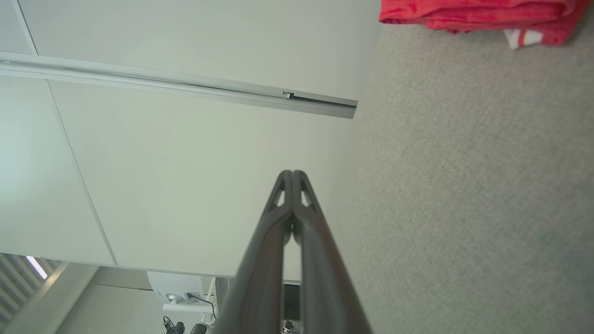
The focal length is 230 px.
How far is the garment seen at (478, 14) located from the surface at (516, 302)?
17.3 cm

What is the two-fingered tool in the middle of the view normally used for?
It is used for gripping and picking up objects.

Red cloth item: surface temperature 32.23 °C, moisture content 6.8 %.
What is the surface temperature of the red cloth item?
32.23 °C

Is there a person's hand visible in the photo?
No, there isn't.

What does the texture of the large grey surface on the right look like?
It has a fine, speckled texture, a bit like carpet or felt.

